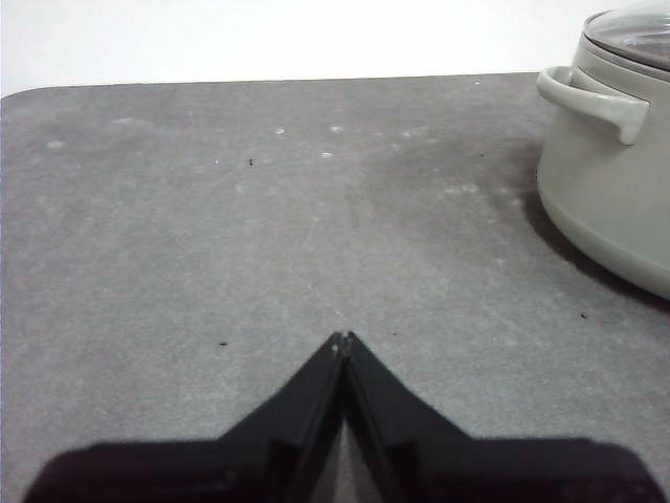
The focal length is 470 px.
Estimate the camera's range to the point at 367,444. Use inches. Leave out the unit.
3.5
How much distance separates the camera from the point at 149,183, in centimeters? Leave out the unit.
43.8
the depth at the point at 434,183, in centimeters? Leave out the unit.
44.4
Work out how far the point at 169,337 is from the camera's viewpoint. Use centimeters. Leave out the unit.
28.1
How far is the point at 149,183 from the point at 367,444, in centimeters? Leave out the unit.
40.7
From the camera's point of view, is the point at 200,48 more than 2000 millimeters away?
no
